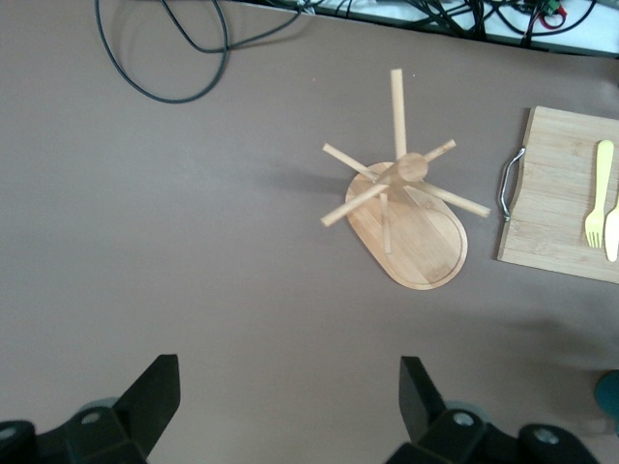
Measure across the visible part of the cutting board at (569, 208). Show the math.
True size: about 23.6 cm
Opposite edges: (557, 272), (587, 116)
Apparent size = sqrt((587 - 557)^2 + (272 - 116)^2) = 159 px
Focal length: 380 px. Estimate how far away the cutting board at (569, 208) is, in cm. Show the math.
Distance from the camera = focal length * true size / apparent size = 380 * 23.6 / 159 = 56.4 cm
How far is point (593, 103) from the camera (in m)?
0.564
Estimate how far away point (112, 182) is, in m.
0.612
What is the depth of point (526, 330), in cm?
59.1
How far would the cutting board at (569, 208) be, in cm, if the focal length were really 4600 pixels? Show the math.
Distance from the camera = focal length * true size / apparent size = 4600 * 23.6 / 159 = 682.8 cm
